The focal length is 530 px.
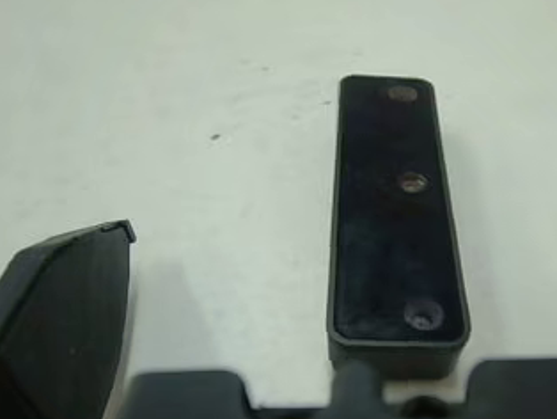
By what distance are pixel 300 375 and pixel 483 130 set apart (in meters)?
0.101

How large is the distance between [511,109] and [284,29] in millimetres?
93

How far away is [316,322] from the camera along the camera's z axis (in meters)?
0.113

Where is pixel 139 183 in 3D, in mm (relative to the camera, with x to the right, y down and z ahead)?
(-36, -7, 150)

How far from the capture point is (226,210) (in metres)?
0.141

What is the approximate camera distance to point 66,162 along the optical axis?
0.517 ft

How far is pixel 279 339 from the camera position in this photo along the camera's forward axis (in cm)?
11.1

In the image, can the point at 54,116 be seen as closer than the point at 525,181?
No

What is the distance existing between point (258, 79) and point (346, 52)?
37 millimetres

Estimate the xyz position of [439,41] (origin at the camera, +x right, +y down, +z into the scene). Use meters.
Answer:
(0.062, -0.065, 0.201)

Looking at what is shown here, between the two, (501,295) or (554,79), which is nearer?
(501,295)

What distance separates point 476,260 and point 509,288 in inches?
0.44

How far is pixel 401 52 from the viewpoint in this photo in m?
0.196

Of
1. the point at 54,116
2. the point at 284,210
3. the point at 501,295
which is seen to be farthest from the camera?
the point at 54,116

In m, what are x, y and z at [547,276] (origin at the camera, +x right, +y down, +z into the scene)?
(0.065, 0.016, 0.118)

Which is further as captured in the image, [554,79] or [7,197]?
[554,79]

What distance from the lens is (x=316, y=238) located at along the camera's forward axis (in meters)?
0.131

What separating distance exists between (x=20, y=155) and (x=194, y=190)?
5.1cm

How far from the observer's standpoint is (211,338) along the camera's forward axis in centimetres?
11.3

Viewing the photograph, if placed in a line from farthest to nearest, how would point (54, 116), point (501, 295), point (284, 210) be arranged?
point (54, 116), point (284, 210), point (501, 295)

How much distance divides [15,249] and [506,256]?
11.8 cm

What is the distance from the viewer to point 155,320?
0.117 metres

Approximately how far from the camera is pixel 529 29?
0.678 feet
